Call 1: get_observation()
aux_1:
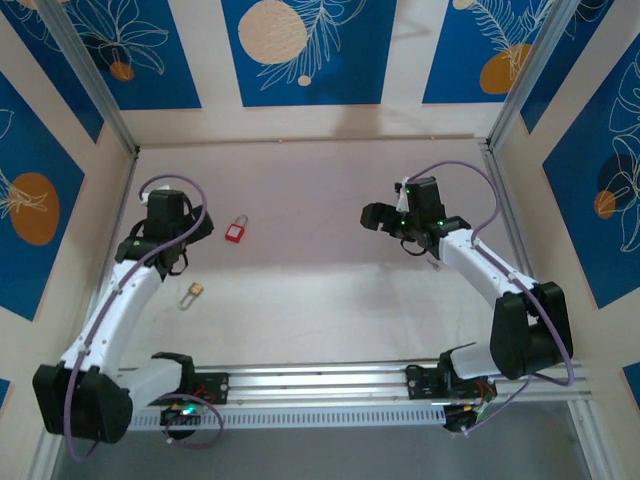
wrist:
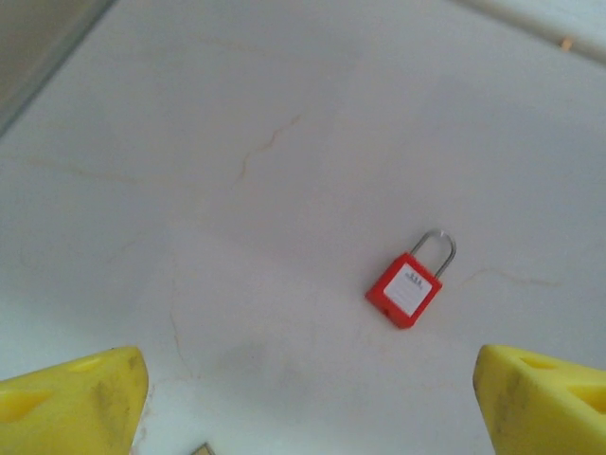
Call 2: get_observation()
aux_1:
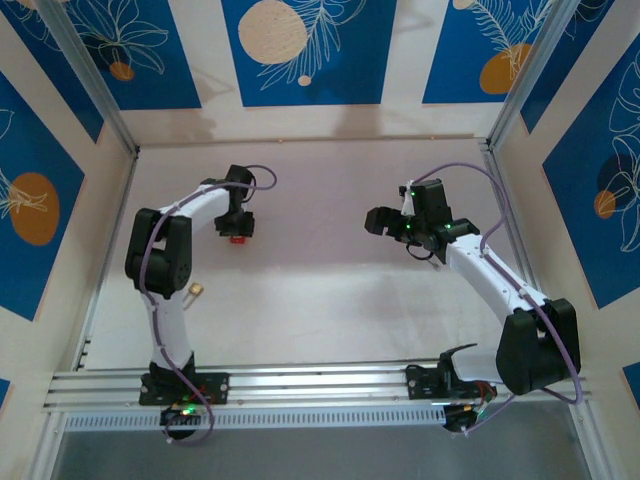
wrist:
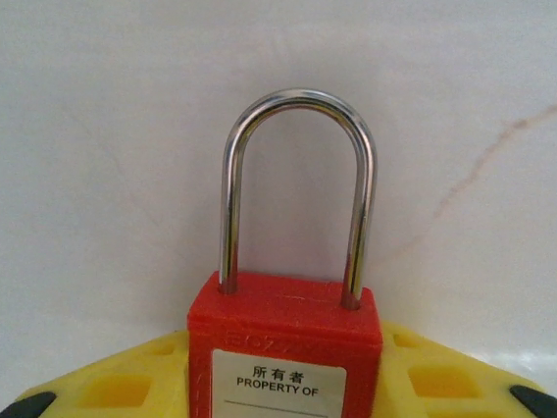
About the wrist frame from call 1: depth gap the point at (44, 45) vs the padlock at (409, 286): 50 millimeters
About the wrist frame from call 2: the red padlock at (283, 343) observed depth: 74 millimeters
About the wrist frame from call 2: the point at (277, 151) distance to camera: 87 millimeters
